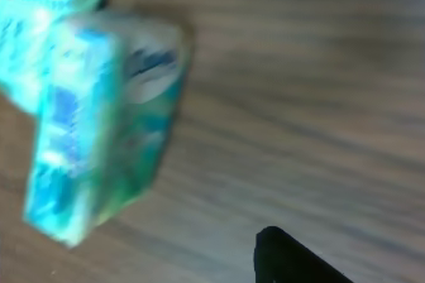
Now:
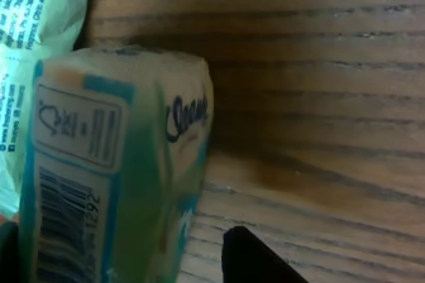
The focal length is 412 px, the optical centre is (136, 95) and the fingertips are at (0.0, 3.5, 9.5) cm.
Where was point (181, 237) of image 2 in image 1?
[153, 148]
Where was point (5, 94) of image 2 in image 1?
[46, 39]
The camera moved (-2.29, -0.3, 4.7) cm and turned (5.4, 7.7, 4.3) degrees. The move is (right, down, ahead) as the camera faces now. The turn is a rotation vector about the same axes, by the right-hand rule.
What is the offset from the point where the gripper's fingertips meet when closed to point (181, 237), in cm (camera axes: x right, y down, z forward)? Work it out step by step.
In image 1: (153, 148)
Lens distortion: small
With the camera's turn undone = (153, 148) rotated by (-5.4, -7.7, -4.3) degrees = (103, 189)
Shift in x = 103 − 181 = -78 px
Pixels from centre = 103 − 136 = -33 px
Depth = (focal length × move right − pixels from centre × move ahead) ÷ shift = (412 × (-2.29) − (-33) × 4.7) ÷ (-78) = (-943.48 − (-155.1)) ÷ (-78) = -788.38 ÷ (-78) = 10.1 cm
Right of the camera = (x − centre x) × depth ÷ focal length = (181 − 136) × 10.1 ÷ 412 = 1.1 cm
Down from the camera = (y − centre y) × depth ÷ focal length = (237 − 95) × 10.1 ÷ 412 = 3.5 cm
Offset = (right, down, depth) − fingertips = (1.1, 3.5, 10.1) − (0.0, 3.5, 9.5) = (1.1, 0.0, 0.6) cm
Between the fingers? maybe
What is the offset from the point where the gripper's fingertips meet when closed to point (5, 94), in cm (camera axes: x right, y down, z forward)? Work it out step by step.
In image 1: (46, 39)
Lens distortion: small
With the camera's turn undone = (46, 39) rotated by (-5.4, -7.7, -4.3) degrees = (-16, 86)
Shift in x = -16 − 5 = -21 px
Pixels from centre = -16 − 136 = -152 px
Depth = (focal length × move right − pixels from centre × move ahead) ÷ shift = (412 × (-2.29) − (-152) × 4.7) ÷ (-21) = (-943.48 − (-714.4)) ÷ (-21) = -229.08 ÷ (-21) = 10.9 cm
Right of the camera = (x − centre x) × depth ÷ focal length = (5 − 136) × 10.9 ÷ 412 = -3.5 cm
Down from the camera = (y − centre y) × depth ÷ focal length = (94 − 95) × 10.9 ÷ 412 = 0.0 cm
Offset = (right, down, depth) − fingertips = (-3.5, 0.0, 10.9) − (0.0, 3.5, 9.5) = (-3.5, -3.5, 1.4) cm
Between the fingers? no
